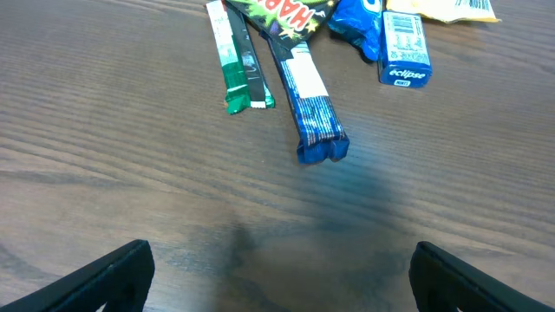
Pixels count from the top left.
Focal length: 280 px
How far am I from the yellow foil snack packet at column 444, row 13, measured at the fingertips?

11.9 inches.

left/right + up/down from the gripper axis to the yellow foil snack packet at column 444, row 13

Right by 6.5 inches and up by 3.1 inches.

